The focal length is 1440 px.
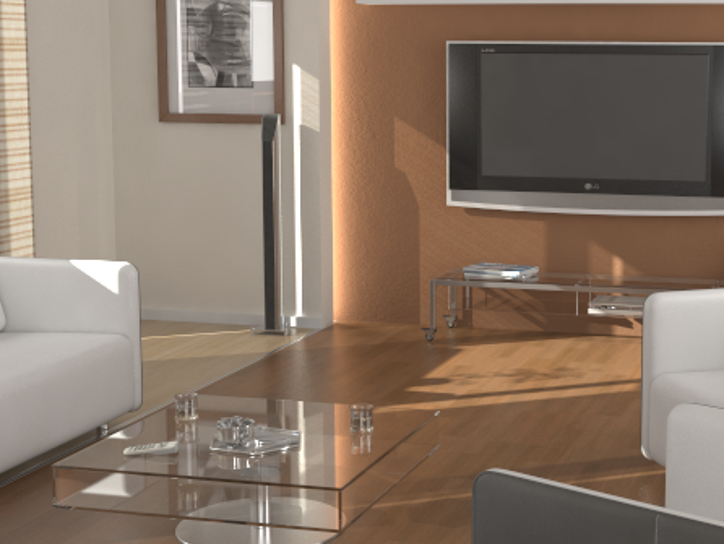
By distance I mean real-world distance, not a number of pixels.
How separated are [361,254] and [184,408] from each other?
3.34 metres

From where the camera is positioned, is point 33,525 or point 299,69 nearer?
point 33,525

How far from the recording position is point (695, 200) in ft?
23.9

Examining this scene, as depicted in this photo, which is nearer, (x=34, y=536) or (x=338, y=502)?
(x=338, y=502)

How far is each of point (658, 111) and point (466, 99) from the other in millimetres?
1030

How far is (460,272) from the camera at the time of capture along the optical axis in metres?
7.63

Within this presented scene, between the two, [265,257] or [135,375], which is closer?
[135,375]

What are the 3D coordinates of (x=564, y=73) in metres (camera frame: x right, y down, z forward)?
(1.05, -1.03, 7.42)

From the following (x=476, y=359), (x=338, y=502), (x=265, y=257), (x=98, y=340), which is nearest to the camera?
(x=338, y=502)

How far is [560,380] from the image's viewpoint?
6.59 m

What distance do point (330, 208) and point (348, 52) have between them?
2.82 ft

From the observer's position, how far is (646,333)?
501cm

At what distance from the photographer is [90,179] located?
8.03 m

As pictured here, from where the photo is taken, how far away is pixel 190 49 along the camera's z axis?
7958 millimetres

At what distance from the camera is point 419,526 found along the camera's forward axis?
463 centimetres

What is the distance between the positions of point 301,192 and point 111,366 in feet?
7.72

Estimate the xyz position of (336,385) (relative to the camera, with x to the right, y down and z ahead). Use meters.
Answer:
(-0.11, 0.51, 6.59)

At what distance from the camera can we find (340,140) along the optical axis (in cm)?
801

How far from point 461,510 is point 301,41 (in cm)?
364

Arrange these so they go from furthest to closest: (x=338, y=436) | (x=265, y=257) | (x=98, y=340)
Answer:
(x=265, y=257) → (x=98, y=340) → (x=338, y=436)

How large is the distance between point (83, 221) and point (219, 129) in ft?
2.88

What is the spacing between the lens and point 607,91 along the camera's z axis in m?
7.35

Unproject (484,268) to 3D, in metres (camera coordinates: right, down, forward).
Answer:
(0.64, -0.02, 7.48)
